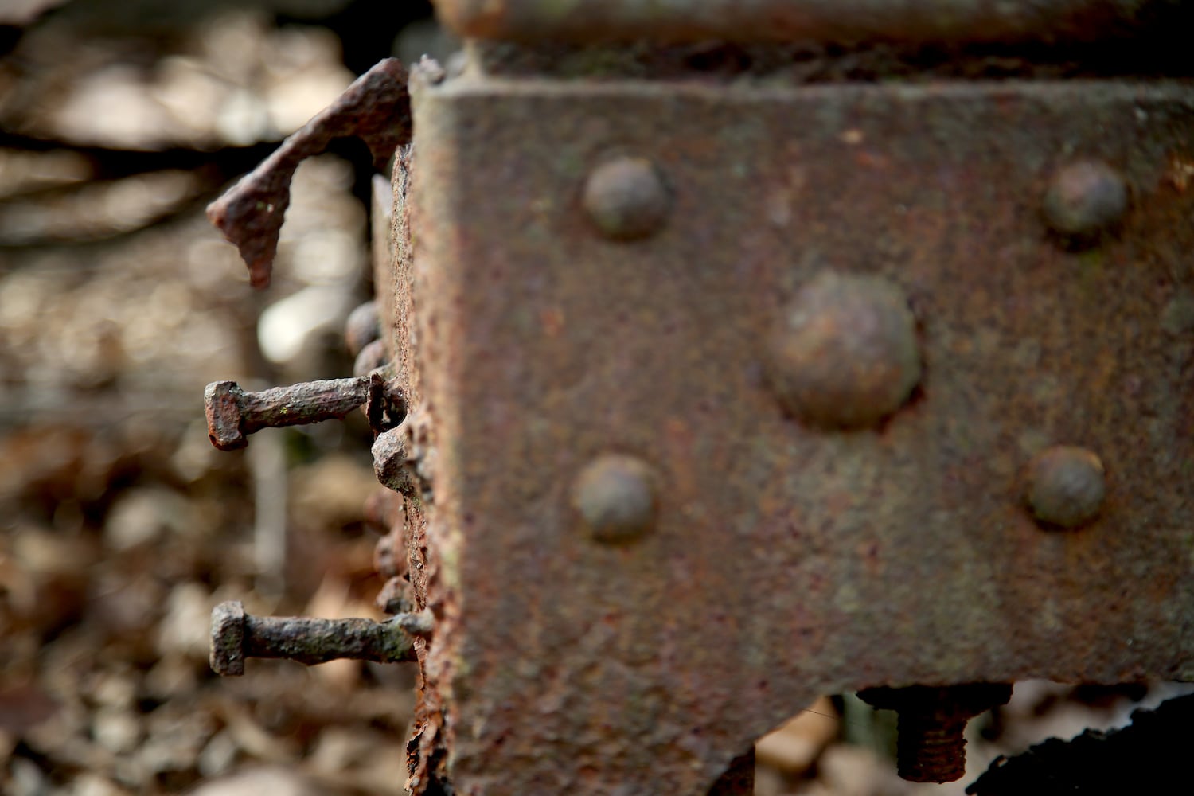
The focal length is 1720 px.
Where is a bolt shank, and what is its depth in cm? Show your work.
Pixel: (302, 403)
Opposite edges: (243, 414), (368, 391)
Size in the image = sqrt((368 - 243)**2 + (414 - 391)**2) = 127 px
True size ~ 5.1 cm
Depth = focal length * true size / size in the image = 1720 * 5.1 / 127 = 69.1 cm
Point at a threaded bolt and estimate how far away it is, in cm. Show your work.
Pixel: (310, 638)
Opposite edges: (212, 638), (430, 631)
Size in the image = sqrt((430 - 212)**2 + (638 - 631)**2) = 218 px
True size ~ 7.9 cm
Depth = focal length * true size / size in the image = 1720 * 7.9 / 218 = 62.3 cm
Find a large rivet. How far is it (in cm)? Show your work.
Pixel: (844, 351)
Opposite edges: (797, 416), (892, 284)
Size in the image = sqrt((892 - 797)**2 + (416 - 284)**2) = 163 px
True size ~ 5.3 cm
Depth = focal length * true size / size in the image = 1720 * 5.3 / 163 = 55.9 cm
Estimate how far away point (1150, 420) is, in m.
0.589
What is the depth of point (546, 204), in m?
0.558
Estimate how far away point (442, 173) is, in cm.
55.5
